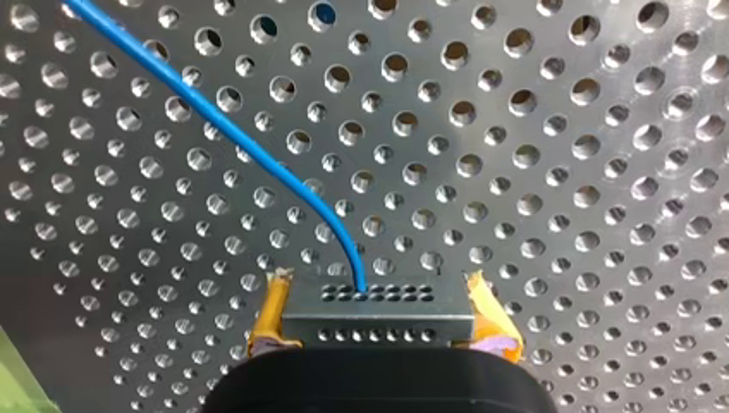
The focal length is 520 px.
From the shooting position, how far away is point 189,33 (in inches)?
6.86

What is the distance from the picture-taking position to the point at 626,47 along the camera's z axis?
0.542ft

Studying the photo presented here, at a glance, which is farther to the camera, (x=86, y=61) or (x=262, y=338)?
(x=86, y=61)

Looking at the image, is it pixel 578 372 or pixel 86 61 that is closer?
pixel 86 61

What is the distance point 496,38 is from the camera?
167 millimetres

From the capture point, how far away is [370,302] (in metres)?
0.113

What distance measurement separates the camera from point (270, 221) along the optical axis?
211 mm

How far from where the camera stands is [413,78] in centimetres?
17.5

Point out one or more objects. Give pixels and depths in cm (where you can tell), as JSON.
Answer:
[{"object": "grey connector", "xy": [379, 312], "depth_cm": 10.9}, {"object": "blue cable", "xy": [214, 121]}]

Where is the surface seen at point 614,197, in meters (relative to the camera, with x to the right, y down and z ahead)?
(0.092, -0.009, 0.192)

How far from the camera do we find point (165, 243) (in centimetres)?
22.1

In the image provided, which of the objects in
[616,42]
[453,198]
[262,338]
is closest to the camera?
[262,338]

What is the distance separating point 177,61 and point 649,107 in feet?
0.527

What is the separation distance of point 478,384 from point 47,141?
0.636ft

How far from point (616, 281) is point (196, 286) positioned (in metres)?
0.179

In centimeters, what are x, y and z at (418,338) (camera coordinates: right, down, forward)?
(1.1, 2.5, 11.1)

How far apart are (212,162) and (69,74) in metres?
0.057

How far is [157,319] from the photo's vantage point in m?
0.245
